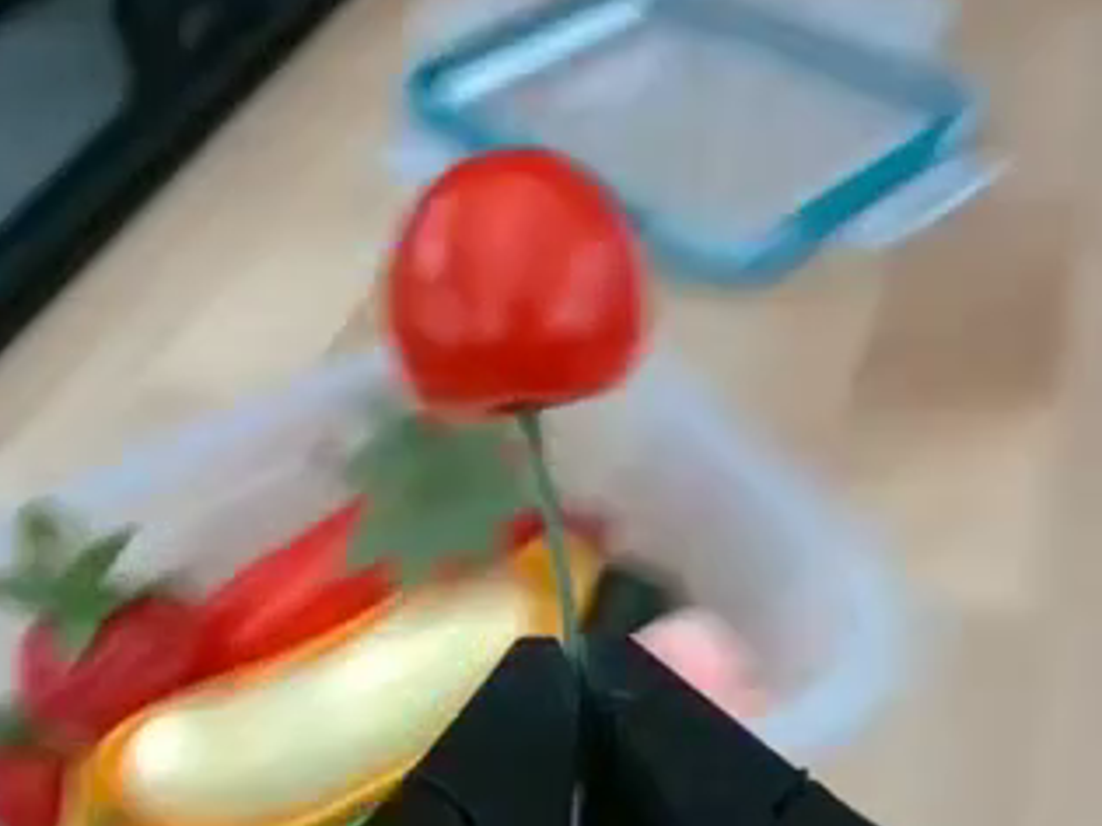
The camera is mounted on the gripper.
Q: If objects were handed over in order from the top of the image to the bottom, which of the small round red toy fruit @ x=516, y=267 or the strawberry @ x=113, y=638 would be handed over last?
A: the strawberry
Q: Seen from the camera, does reaching the small round red toy fruit @ x=516, y=267 from its left put the hand between the strawberry @ x=113, y=638 and the small round red toy fruit @ x=516, y=267?
A: yes
Q: If I poke the strawberry @ x=113, y=638 on its left side, will it slide toward the centre of the photo?
A: yes
Q: If I tell someone to run a cable straight from the camera to one object, which needs more cable, the small round red toy fruit @ x=516, y=267 or the strawberry @ x=113, y=638?
A: the strawberry
Q: Pulled directly away from the camera, would the small round red toy fruit @ x=516, y=267 lead the way ahead of the strawberry @ x=113, y=638?
A: no
